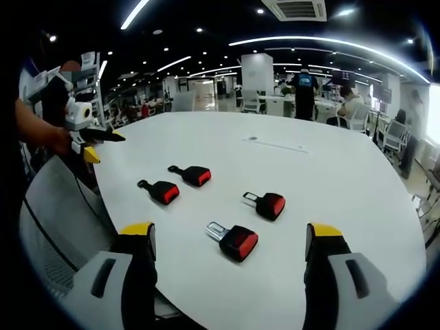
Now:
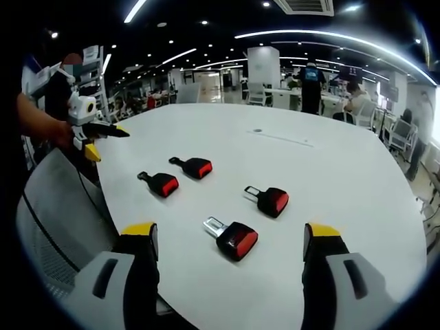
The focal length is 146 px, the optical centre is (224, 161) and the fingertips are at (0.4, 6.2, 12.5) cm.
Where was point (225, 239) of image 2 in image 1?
[227, 242]
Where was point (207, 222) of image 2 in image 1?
[209, 227]
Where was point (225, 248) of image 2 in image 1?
[227, 250]
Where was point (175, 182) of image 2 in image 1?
[176, 190]
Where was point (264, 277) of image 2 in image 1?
[265, 276]
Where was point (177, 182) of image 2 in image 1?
[178, 190]
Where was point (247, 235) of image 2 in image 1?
[248, 237]
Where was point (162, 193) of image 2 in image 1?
[163, 201]
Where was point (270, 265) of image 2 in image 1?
[271, 264]
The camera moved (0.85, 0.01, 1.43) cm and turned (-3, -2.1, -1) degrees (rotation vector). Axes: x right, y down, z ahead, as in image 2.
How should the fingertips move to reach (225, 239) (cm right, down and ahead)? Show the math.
Same point in image 1: (227, 242)
Lens distortion: too large to triangulate
Estimated depth ≈ 18.5 cm
Right of the camera ≈ 0.2 cm
Down from the camera ≈ 11.0 cm
Offset = (right, down, depth) - fingertips = (0.2, 11.0, 18.5) - (0.4, 6.2, 12.5) = (-0.2, 4.8, 6.0) cm
Between the fingers? no
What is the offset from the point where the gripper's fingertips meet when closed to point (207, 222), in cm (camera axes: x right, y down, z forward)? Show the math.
Same point in image 1: (209, 227)
Lens distortion: small
With the camera's turn undone = (209, 227) rotated by (3, 2.1, 1) degrees = (214, 218)
Disparity in x = 214 - 207 = 7 px, too small to triangulate
Estimated depth ≈ 24.0 cm
Right of the camera ≈ -2.9 cm
Down from the camera ≈ 10.7 cm
Offset = (right, down, depth) - fingertips = (-2.9, 10.7, 24.0) - (0.4, 6.2, 12.5) = (-3.3, 4.5, 11.5) cm
Between the fingers? no
